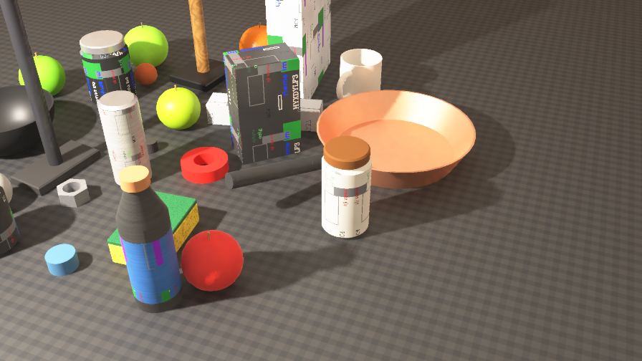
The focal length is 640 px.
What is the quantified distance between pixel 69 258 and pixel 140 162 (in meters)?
0.183

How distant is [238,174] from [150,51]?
0.481 m

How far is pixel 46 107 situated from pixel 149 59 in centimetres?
33.4

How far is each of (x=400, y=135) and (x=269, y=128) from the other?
21.9 centimetres

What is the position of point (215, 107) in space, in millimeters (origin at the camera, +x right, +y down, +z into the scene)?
(-172, -120, 1047)

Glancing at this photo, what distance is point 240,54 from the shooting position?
91.5 cm

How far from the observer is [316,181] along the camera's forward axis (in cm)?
93.7

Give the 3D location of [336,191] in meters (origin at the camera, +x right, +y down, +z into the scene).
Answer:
(0.019, 0.014, 0.786)

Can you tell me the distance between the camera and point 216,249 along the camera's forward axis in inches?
28.48

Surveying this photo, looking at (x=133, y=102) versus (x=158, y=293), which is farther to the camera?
(x=133, y=102)

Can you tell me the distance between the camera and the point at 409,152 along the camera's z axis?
0.990 metres

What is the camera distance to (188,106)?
1018 mm

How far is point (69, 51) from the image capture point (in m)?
1.302

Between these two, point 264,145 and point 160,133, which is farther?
point 160,133

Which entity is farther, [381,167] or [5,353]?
[381,167]

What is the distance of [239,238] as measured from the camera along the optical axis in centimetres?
83.5

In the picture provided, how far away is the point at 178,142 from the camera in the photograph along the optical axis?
3.352ft
